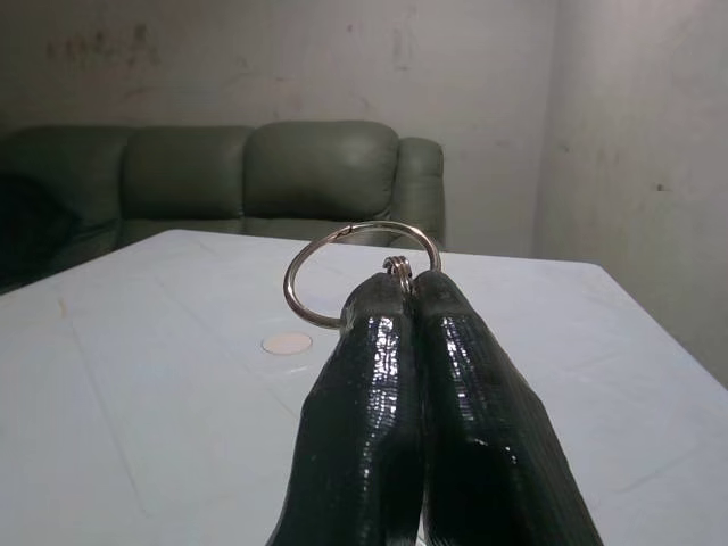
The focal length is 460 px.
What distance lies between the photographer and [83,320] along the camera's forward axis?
492mm

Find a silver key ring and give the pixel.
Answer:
(358,273)

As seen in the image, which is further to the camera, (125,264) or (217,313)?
(125,264)

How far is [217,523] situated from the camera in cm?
24.3

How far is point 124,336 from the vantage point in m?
0.46

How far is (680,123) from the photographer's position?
750mm

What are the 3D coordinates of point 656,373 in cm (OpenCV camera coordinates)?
(26.1, 9.7, 40.4)

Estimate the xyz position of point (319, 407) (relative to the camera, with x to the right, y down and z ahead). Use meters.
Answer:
(-0.006, 0.020, 0.063)

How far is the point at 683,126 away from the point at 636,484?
27.09 inches

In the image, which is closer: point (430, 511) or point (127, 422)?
point (430, 511)

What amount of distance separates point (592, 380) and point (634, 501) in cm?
13.9

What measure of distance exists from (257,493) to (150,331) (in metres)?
0.26

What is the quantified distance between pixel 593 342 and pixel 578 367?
0.205 ft

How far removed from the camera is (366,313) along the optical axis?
78mm

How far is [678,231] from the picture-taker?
2.425 feet

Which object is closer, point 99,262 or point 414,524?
point 414,524

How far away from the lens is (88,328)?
0.47 meters

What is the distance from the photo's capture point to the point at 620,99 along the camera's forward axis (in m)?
0.96
